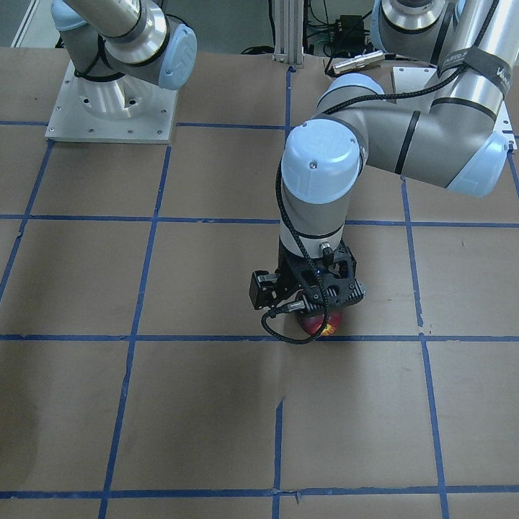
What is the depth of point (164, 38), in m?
0.857
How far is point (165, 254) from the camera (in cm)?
92.6
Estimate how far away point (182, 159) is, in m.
1.036
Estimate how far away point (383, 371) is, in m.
0.833
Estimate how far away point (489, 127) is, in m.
0.565
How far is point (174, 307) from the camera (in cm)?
87.1
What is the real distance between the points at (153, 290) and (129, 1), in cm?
46.8
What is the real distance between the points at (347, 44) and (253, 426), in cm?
187.4
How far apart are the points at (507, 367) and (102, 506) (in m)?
0.662
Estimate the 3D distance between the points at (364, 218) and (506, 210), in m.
0.290
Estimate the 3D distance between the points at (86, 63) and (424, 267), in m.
0.746
